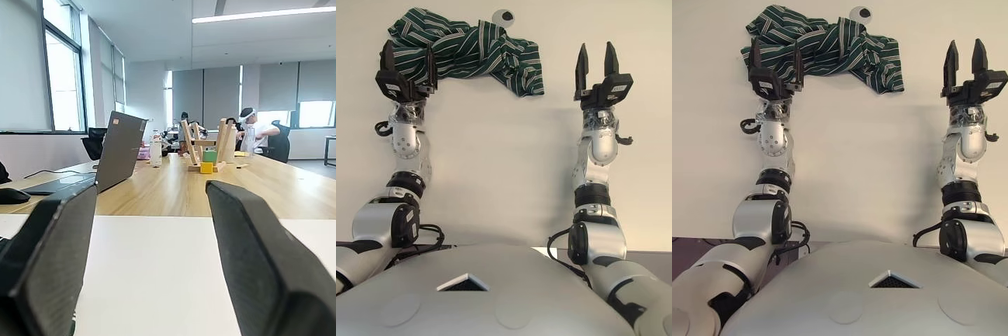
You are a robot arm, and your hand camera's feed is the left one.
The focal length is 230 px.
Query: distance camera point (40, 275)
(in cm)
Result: 5.5
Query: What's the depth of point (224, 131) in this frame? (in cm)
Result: 126.8
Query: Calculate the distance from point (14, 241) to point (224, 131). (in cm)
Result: 127.2
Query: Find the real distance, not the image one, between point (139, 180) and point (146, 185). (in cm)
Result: 13.1
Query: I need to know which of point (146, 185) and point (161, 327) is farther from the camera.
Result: point (146, 185)
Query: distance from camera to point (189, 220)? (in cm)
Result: 44.2
